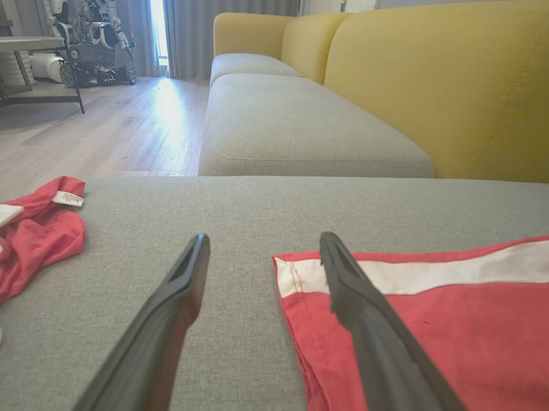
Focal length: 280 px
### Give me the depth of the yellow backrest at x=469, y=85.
About 0.645 meters from the camera.

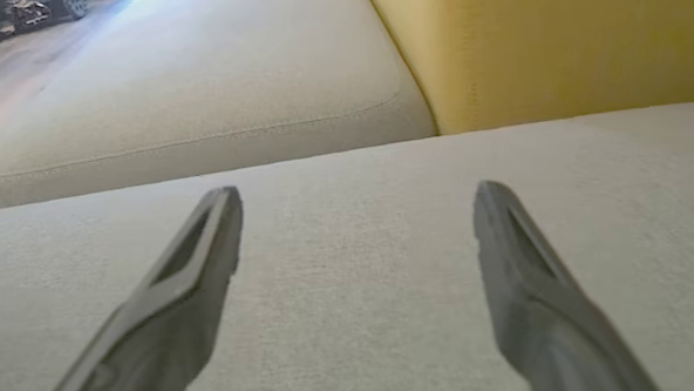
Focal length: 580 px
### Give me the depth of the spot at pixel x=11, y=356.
About 0.307 meters from the camera.

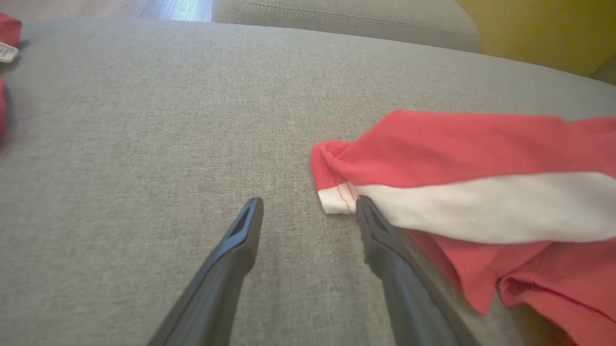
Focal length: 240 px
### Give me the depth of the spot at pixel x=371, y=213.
About 0.094 meters from the camera.

